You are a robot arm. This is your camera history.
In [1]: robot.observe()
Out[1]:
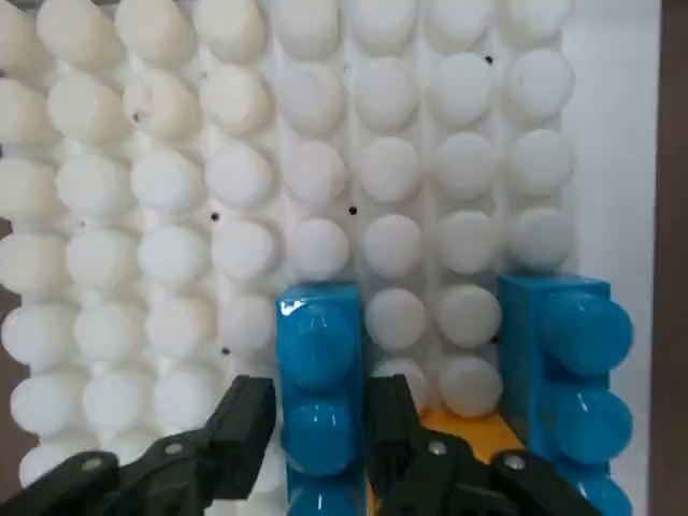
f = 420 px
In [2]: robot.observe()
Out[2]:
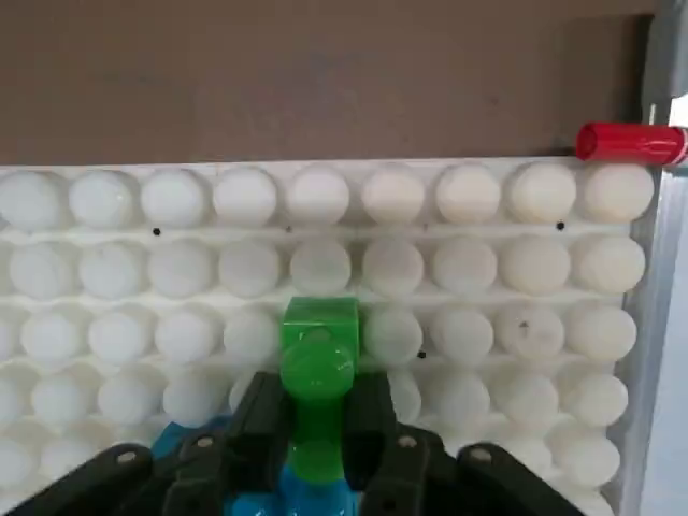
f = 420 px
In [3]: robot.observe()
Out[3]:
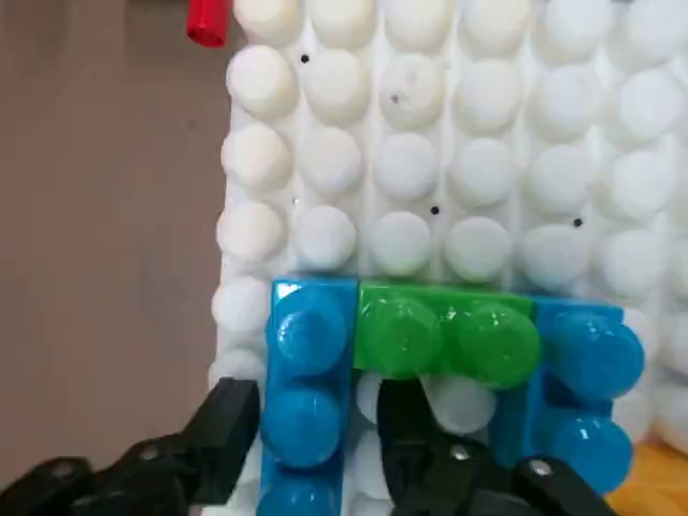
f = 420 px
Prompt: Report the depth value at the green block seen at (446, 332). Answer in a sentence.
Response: The distance between the lens and the green block seen at (446, 332) is 0.140 m.

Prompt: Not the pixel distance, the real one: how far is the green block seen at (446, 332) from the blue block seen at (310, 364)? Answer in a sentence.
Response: Taking depth into account, the green block seen at (446, 332) and the blue block seen at (310, 364) are 0.047 m apart.

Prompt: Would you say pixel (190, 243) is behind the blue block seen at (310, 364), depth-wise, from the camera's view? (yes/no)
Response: yes

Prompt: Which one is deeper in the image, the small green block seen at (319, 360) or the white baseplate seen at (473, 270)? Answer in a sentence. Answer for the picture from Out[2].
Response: Between the white baseplate seen at (473, 270) and the small green block seen at (319, 360), the more distant from the lens is the white baseplate.

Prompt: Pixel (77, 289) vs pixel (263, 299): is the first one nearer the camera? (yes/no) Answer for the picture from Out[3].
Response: no

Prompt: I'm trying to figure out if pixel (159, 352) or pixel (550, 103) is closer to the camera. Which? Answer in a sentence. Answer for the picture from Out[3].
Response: The nearer to the camera, of pixel (159, 352) and pixel (550, 103), is pixel (550, 103).

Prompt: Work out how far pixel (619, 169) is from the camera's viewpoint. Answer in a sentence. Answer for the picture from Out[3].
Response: The range from the camera to pixel (619, 169) is 0.165 m.

